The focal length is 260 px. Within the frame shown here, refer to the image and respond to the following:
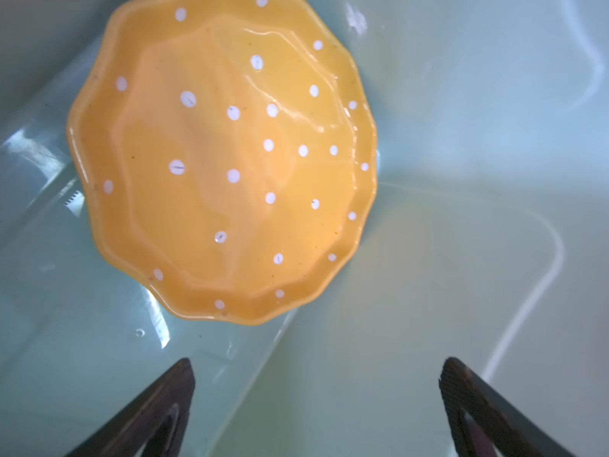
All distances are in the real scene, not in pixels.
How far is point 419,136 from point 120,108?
19.5 centimetres

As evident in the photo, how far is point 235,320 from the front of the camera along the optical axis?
172 millimetres

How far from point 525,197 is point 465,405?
14.6 centimetres

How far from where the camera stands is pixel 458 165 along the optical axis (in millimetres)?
192

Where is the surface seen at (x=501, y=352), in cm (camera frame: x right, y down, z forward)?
(10.5, 6.1, 13.1)

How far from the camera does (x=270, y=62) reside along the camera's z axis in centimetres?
16.6

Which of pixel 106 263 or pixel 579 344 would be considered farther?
pixel 106 263

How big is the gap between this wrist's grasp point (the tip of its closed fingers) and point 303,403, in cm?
11.1

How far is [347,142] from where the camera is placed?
210 mm

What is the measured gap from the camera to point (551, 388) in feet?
0.375

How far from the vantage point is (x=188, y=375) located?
94 millimetres

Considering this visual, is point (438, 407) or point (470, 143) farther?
point (470, 143)

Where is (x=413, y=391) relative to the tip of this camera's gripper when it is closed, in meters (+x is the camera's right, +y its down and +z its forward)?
(0.059, 0.039, 0.052)

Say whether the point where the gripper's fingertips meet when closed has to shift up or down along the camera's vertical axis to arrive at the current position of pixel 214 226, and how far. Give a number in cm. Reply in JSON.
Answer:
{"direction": "up", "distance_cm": 5.1}

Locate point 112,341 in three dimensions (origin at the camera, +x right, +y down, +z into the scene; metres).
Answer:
(-0.114, 0.063, 0.161)

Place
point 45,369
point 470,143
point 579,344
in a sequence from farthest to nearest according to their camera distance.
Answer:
point 470,143 → point 45,369 → point 579,344

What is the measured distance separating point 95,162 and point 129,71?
0.044 m

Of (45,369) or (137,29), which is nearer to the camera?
(137,29)

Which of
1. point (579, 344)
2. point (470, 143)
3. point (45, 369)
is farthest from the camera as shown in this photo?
point (470, 143)

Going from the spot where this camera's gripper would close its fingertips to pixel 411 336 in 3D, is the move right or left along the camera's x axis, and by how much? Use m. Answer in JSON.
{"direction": "right", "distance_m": 0.065}

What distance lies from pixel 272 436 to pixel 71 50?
0.797ft

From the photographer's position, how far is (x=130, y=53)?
125mm

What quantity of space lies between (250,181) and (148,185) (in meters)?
0.058

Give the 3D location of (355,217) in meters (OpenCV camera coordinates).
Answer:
(0.046, -0.010, 0.226)

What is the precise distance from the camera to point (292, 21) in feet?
0.526

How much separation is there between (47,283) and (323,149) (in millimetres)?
181

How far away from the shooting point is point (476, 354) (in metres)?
0.137
